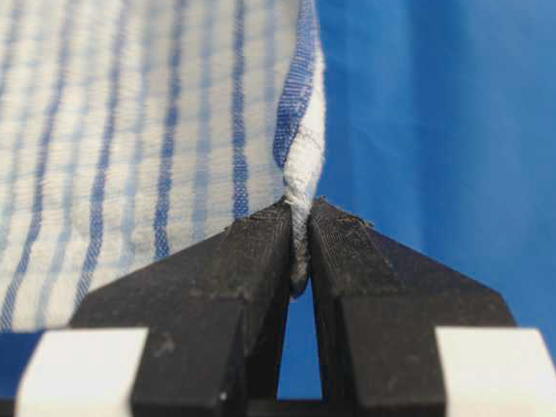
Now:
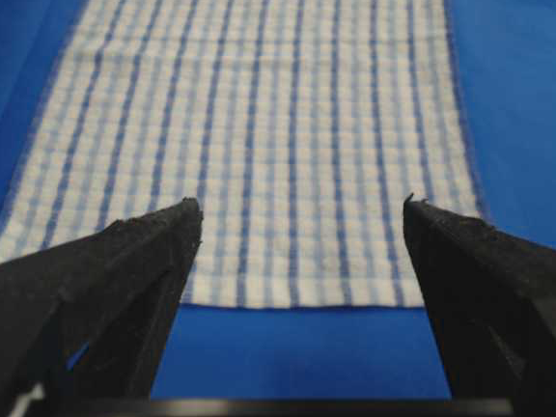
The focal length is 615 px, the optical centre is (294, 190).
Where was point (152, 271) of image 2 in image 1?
on the gripper
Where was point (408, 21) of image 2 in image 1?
out of view
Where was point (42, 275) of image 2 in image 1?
on the gripper
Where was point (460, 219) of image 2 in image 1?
on the gripper
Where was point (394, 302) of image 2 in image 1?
hidden
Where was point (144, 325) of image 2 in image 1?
on the gripper
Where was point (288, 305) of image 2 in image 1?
hidden
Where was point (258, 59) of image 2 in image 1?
out of view
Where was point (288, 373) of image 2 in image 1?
out of view
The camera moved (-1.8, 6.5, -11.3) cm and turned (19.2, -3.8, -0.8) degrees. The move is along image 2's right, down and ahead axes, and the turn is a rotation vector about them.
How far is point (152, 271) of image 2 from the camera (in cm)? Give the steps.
Match in image 1: it moves with the camera, so can't triangulate
Estimated depth: about 13.0 cm
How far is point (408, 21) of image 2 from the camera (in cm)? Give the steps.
Match in image 1: out of view, so can't triangulate
Estimated depth: about 43.6 cm
